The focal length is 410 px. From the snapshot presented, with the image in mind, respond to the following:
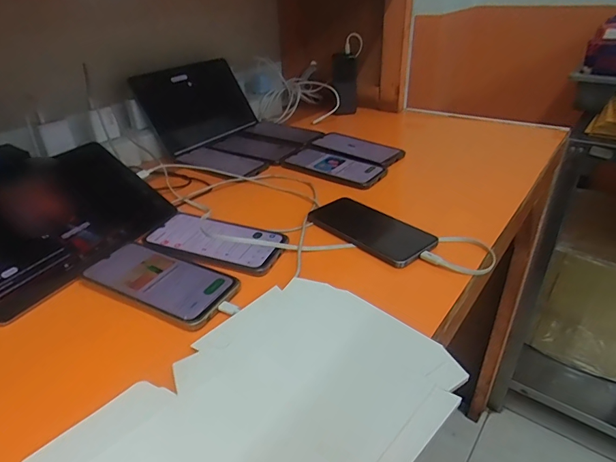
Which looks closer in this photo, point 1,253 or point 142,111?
point 1,253

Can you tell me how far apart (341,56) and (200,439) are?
821 mm

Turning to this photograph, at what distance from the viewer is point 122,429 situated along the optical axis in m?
0.297

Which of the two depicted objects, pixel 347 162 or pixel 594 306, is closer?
pixel 347 162

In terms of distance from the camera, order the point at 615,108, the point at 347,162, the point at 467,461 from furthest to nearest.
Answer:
the point at 467,461, the point at 615,108, the point at 347,162

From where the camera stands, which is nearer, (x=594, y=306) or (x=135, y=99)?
(x=135, y=99)

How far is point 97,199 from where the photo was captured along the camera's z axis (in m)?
0.523

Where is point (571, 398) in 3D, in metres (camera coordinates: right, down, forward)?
(0.728, 0.465, 1.163)

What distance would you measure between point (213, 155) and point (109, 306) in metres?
0.395

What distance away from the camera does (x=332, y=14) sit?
3.060ft

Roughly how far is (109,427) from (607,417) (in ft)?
4.323

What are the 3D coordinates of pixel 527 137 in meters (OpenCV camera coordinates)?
(0.444, -0.190, 0.852)

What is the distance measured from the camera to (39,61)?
0.651 m

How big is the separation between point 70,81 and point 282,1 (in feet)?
1.707

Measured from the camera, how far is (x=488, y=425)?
1154 mm

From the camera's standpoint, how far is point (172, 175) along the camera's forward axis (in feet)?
2.238

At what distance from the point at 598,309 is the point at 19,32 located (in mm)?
1323

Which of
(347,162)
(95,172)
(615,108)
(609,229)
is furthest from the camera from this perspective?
(609,229)

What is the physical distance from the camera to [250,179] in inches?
26.08

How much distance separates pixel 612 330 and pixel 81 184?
47.90 inches

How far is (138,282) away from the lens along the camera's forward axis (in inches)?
17.17

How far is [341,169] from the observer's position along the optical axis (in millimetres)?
680

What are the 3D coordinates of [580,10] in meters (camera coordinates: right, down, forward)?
(0.736, -0.597, 1.145)
